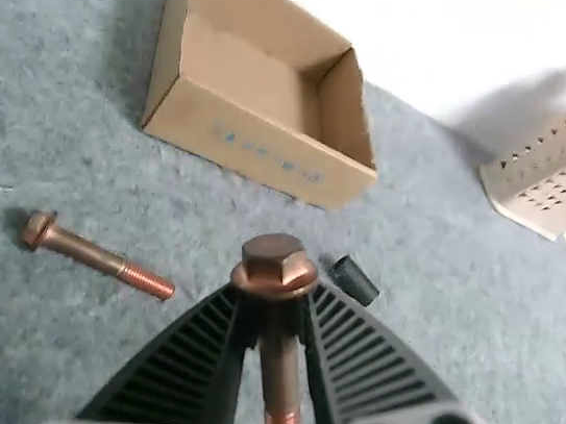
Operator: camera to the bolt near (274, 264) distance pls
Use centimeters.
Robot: Around 11 centimeters.
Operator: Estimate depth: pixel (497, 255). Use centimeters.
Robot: Estimated at 50 centimeters.
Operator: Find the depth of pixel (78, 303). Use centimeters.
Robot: Depth: 21 centimeters.
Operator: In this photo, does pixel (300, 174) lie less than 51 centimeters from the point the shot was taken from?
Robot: Yes
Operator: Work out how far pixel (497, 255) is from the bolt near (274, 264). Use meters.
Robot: Looks like 0.45 meters.
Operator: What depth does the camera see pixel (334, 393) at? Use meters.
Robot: It's 0.09 meters away.
